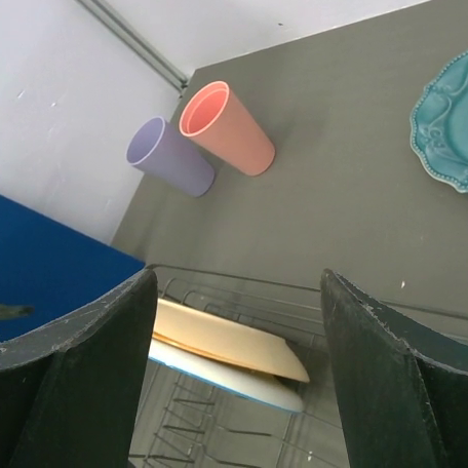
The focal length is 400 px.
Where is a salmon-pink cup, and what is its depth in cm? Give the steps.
Pixel: (235, 137)
Endpoints: (195, 96), (255, 175)
Span in the image = sqrt((255 - 195)^2 + (175 - 96)^2) = 99 px
True span: about 14.1 cm
Distance from the camera = focal length * true span / span in the image = 400 * 14.1 / 99 = 57.0 cm
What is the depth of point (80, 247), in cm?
60.7
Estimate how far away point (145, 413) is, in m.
0.53
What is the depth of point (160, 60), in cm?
90.3
